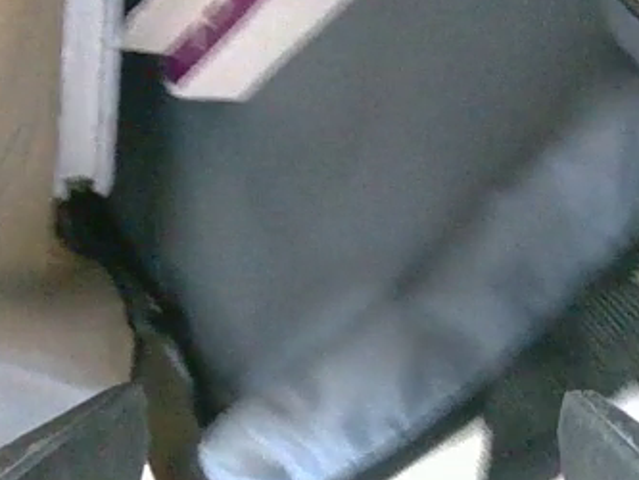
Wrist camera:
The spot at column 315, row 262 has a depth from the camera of 25.7 cm.
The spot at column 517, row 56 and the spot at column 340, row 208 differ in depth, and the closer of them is the spot at column 517, row 56.
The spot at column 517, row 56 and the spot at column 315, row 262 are 8.7 cm apart.
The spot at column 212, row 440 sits 25.7 cm from the camera.
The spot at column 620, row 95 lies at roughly 17.9 cm from the camera.
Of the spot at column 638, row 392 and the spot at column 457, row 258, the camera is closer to the spot at column 638, row 392.
